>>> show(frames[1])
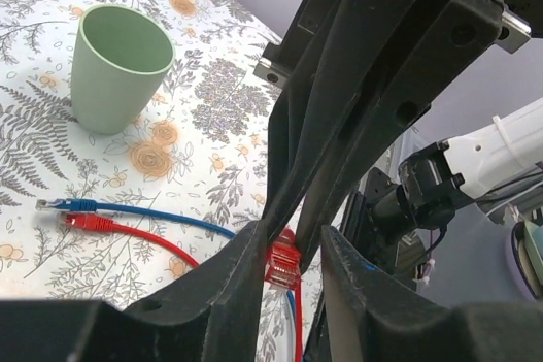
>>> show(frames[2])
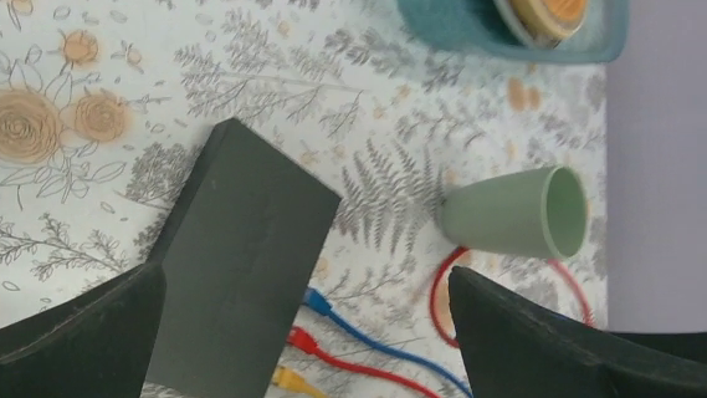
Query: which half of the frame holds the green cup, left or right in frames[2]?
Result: right
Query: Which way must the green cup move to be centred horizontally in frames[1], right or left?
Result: right
